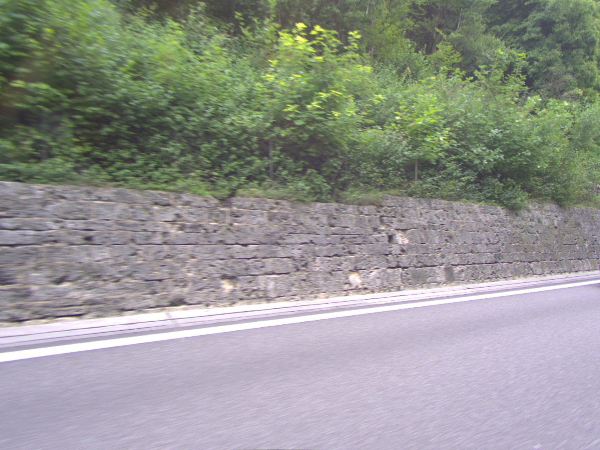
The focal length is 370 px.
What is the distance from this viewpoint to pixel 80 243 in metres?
5.53

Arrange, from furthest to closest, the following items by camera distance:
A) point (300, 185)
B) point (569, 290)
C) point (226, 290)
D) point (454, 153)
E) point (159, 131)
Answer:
1. point (454, 153)
2. point (569, 290)
3. point (300, 185)
4. point (159, 131)
5. point (226, 290)

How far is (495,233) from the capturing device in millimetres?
12185

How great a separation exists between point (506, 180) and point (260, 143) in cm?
940

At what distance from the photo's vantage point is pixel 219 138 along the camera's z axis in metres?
7.38

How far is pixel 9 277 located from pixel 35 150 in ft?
6.81

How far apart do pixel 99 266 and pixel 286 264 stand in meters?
3.42

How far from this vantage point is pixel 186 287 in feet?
20.5

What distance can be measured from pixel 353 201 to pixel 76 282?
600 centimetres

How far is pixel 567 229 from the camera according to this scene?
1544 cm

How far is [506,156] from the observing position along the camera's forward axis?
509 inches

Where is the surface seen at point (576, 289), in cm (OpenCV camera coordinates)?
(757, 170, 1055)

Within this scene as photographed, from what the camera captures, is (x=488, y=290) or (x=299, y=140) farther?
(x=488, y=290)

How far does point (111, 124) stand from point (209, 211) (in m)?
2.41

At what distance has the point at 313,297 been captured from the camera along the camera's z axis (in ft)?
25.2

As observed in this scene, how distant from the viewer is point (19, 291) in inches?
195

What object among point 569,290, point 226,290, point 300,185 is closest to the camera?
point 226,290

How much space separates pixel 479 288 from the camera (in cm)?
997

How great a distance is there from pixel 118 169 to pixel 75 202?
1263mm

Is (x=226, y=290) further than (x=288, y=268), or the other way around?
(x=288, y=268)

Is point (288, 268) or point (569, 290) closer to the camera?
point (288, 268)

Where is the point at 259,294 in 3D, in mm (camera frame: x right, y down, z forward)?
(-772, 1266, 6991)

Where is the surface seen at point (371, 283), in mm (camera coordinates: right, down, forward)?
(1626, 1297, 8631)
